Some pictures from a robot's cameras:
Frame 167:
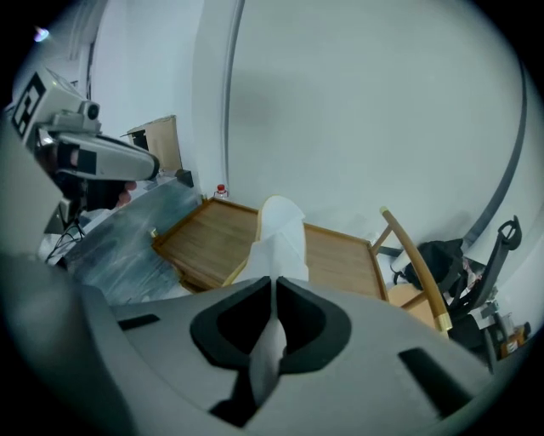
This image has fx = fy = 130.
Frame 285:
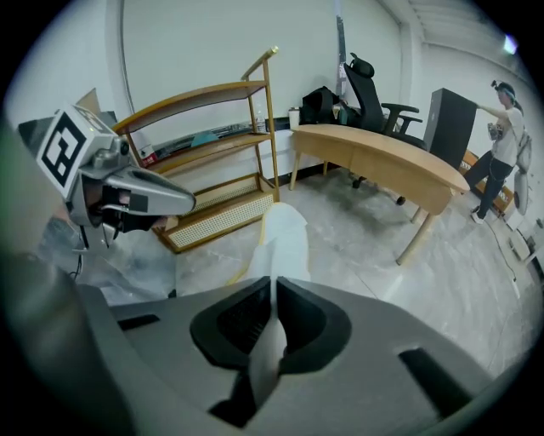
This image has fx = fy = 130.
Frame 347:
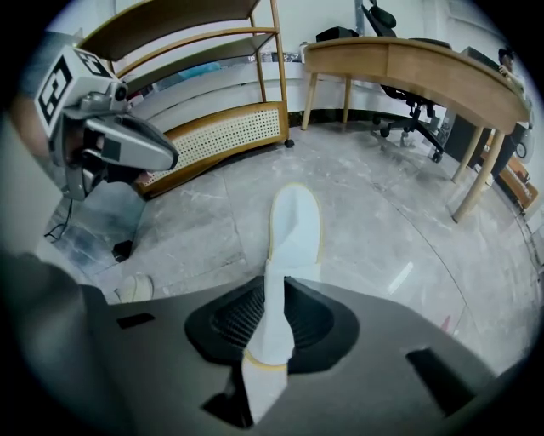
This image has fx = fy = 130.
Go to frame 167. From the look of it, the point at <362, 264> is 34 cm from the camera.
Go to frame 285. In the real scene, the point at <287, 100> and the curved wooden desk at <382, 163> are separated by 96 cm, point to point.
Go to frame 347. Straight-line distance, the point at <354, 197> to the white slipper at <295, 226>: 21 cm.
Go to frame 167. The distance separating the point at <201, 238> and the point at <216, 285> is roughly 17 cm.
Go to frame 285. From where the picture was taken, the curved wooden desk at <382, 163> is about 37 cm away.
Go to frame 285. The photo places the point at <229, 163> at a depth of 76 cm.
